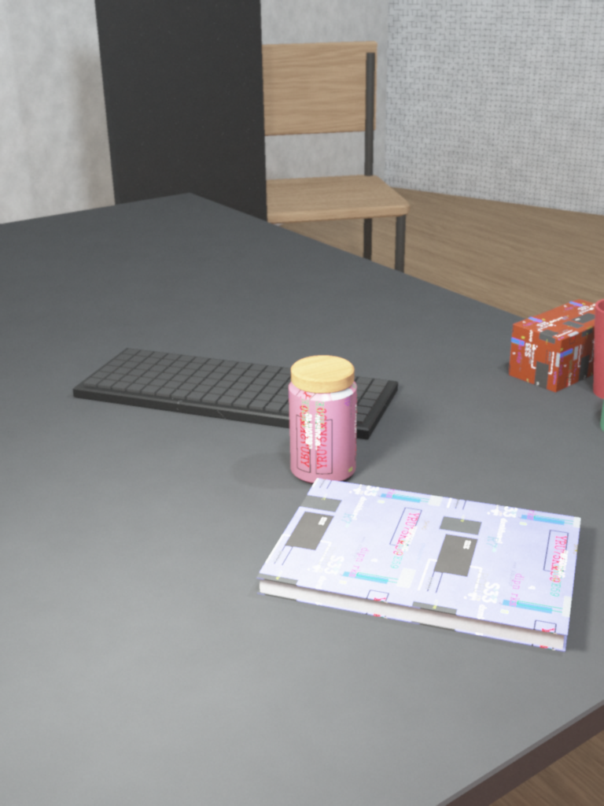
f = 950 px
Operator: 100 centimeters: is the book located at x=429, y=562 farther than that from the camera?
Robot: No.
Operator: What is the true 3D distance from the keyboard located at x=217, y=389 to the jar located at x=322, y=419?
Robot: 23.7 centimeters.
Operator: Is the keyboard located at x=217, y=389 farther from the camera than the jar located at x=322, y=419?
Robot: Yes.
